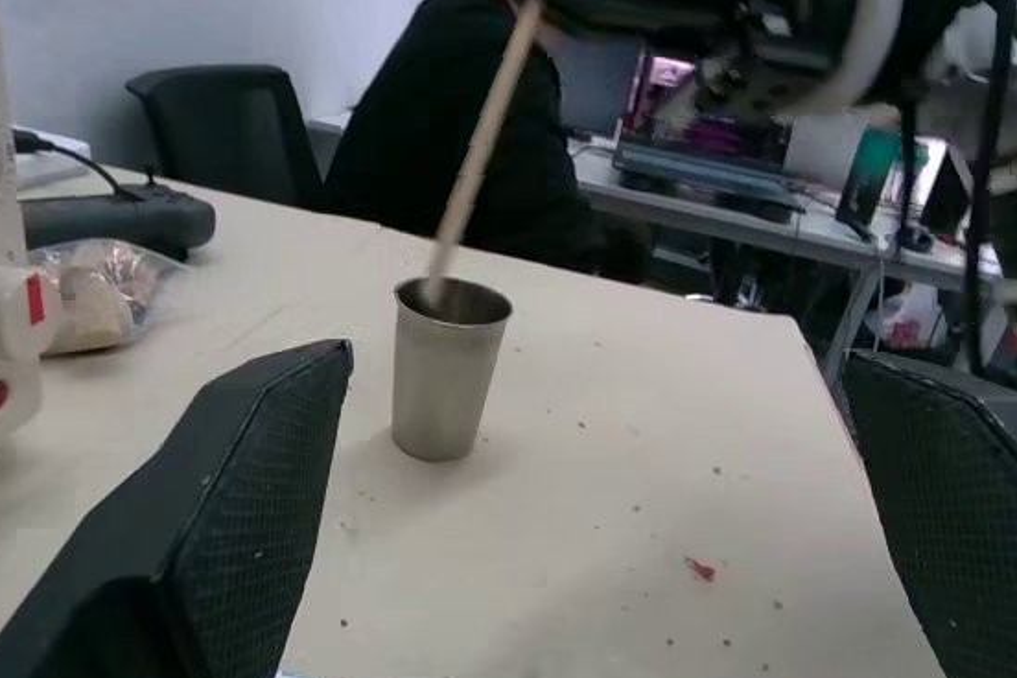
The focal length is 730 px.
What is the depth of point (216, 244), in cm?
60.3
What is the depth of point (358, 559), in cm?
30.1
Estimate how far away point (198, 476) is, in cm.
6.4
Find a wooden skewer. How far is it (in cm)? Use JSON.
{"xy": [520, 37], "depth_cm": 23.3}
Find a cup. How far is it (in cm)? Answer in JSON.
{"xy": [446, 345], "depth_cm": 35.4}
